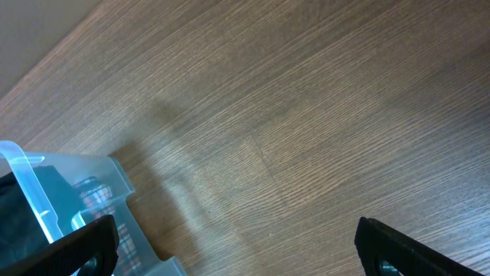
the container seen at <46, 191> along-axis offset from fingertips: 4.3 inches
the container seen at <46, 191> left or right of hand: Left
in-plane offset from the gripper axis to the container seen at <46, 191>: Left: 7.0 inches, down: 2.6 inches
